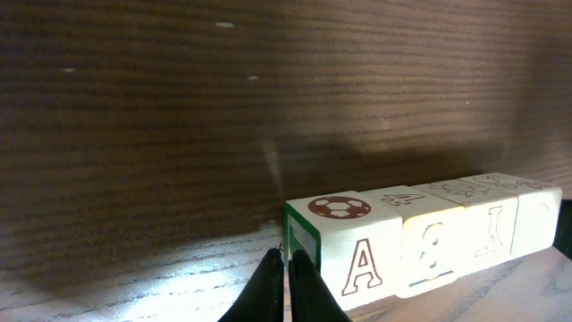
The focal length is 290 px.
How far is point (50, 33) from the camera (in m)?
0.073
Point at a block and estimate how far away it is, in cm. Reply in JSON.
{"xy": [340, 226], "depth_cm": 8.8}
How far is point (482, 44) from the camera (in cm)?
13.5
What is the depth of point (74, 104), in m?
0.078
